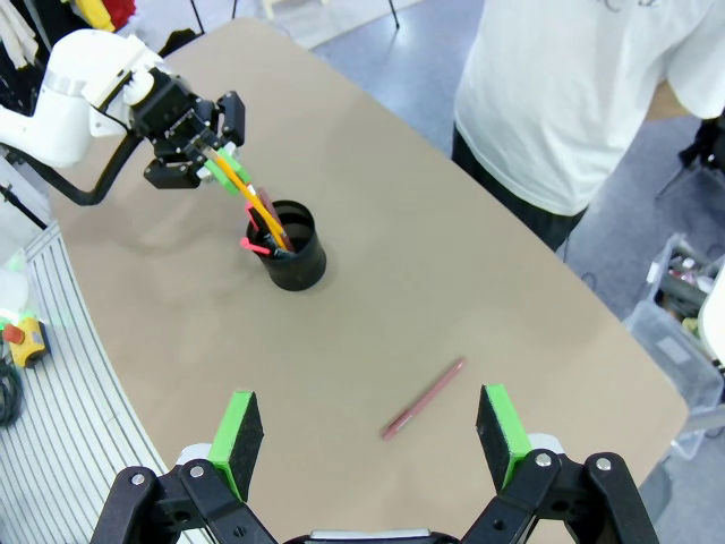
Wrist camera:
### In this picture, how far from the camera is the pen holder @ <297, 266>? Roughly is fine.
about 490 mm

### What's the depth of the reddish-brown pen @ <424, 399> in this frame? Roughly is fine.
about 479 mm

### Which of the spot at <462, 159> or the spot at <590, 223> is the shorter distance from the camera?
the spot at <462, 159>

### Which of the spot at <551, 464> or the spot at <710, 170> is the shorter distance from the camera?
the spot at <551, 464>

### Could you tell me how far apart the spot at <358, 150> and the pen holder @ <297, 266> really are? Roughly is fine.
about 249 mm

### Give me the range from the camera to the spot at <662, 195>. Roughly is fine.
about 1565 mm

